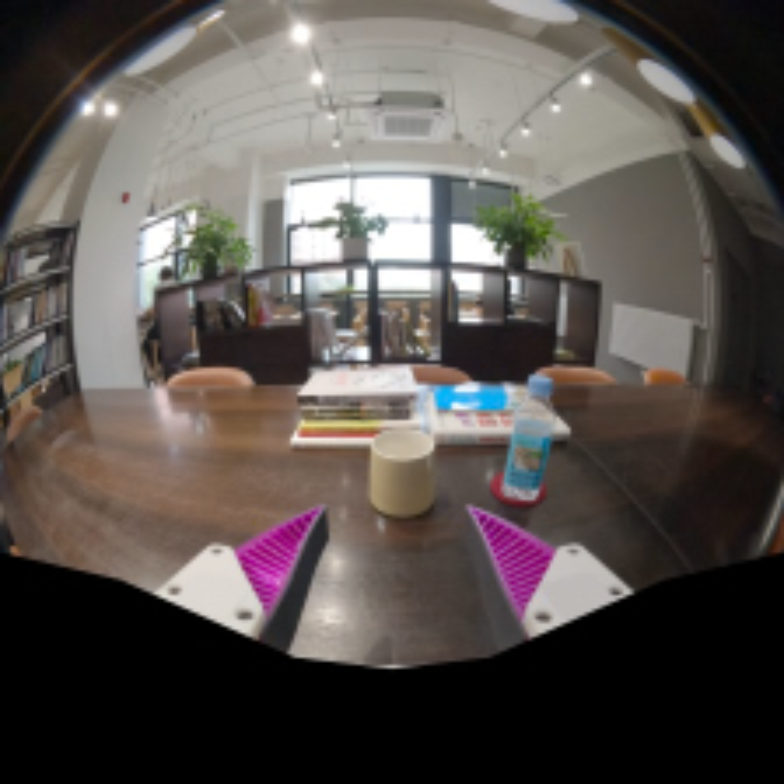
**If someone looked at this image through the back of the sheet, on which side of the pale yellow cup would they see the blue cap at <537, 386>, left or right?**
left

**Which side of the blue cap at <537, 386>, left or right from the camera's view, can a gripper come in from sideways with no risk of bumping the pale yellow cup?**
right

